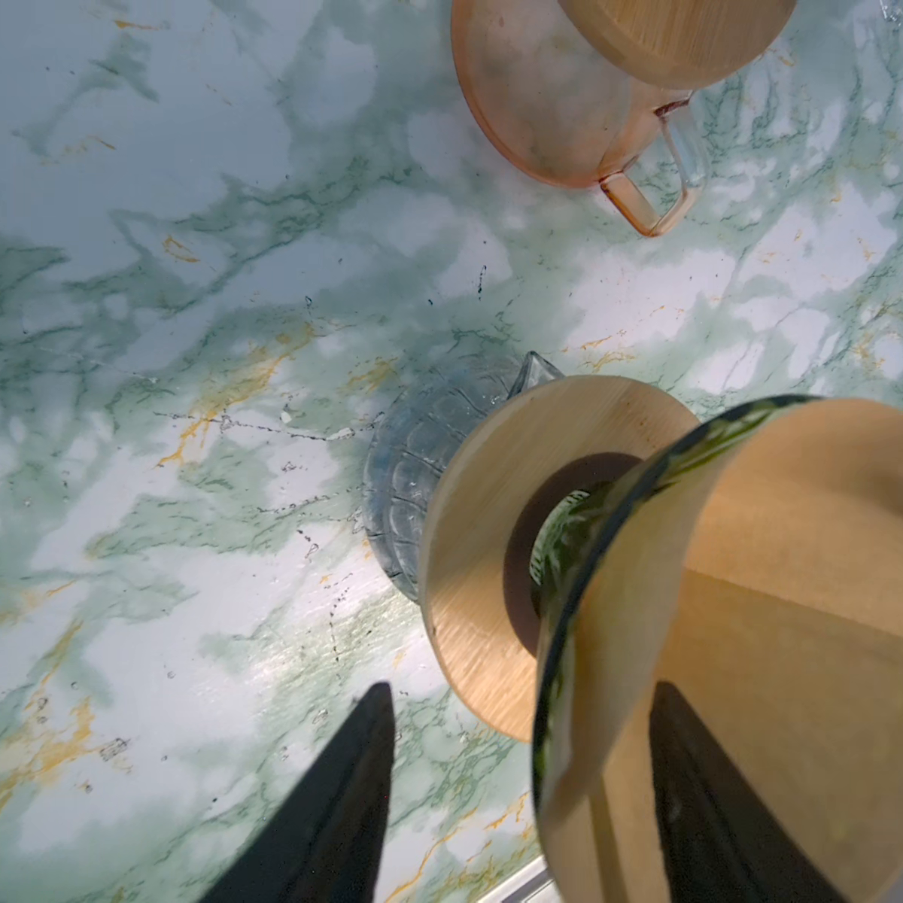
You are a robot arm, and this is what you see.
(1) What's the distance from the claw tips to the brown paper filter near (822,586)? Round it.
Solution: 3 in, roughly.
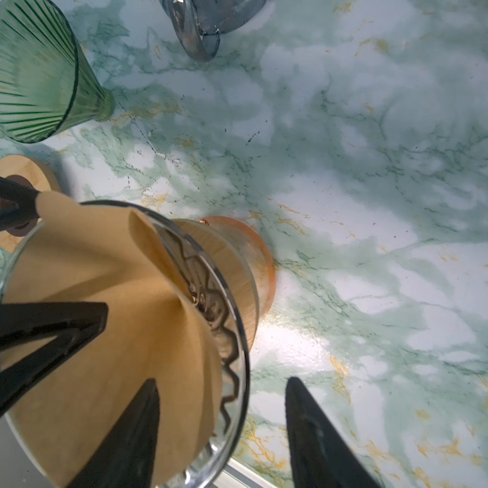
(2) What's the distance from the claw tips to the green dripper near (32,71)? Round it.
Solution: 11 in, roughly.
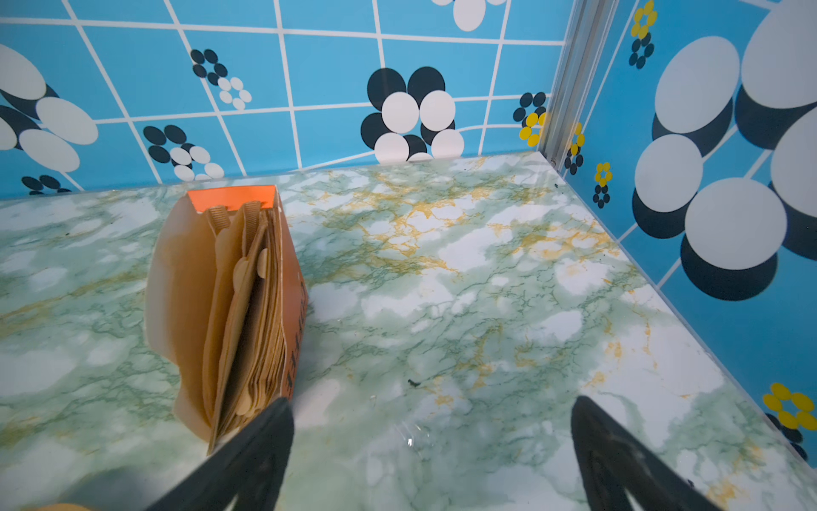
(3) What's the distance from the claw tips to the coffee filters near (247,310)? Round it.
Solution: 6 in, roughly.
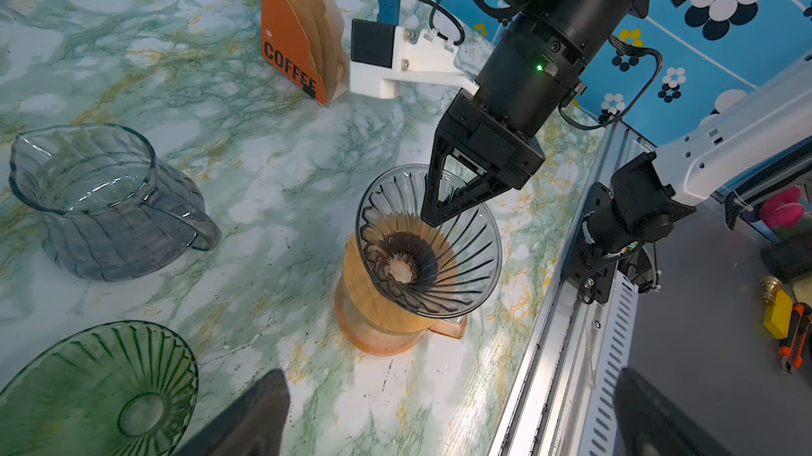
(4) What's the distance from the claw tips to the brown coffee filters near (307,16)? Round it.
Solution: 17 in, roughly.
